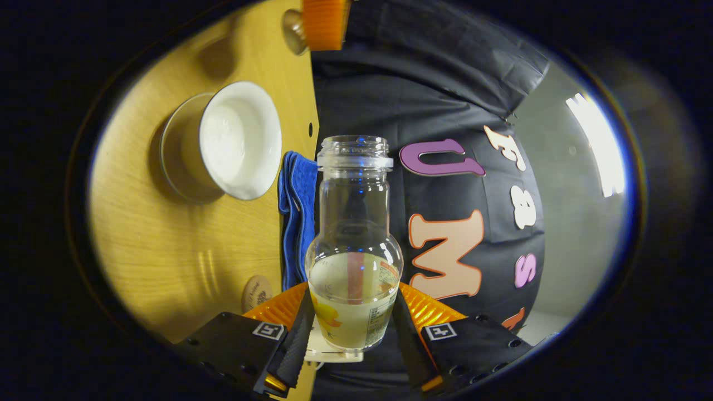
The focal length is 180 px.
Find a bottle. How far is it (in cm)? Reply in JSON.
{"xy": [352, 259], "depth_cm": 9.1}
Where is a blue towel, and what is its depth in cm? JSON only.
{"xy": [298, 174], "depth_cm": 38.5}
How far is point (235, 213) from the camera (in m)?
0.192
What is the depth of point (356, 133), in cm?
66.6
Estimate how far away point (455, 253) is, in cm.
53.3
